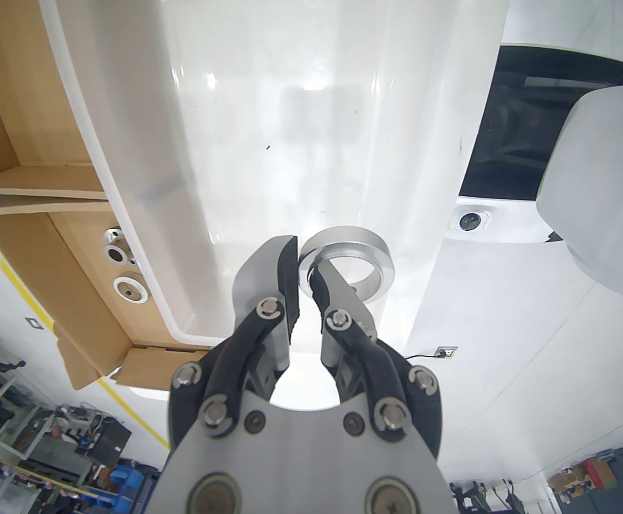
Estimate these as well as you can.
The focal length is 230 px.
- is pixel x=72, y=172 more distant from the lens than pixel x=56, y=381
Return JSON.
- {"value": false}
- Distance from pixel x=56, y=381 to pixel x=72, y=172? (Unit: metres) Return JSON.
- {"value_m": 3.317}
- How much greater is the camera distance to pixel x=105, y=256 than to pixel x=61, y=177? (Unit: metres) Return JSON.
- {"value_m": 0.090}
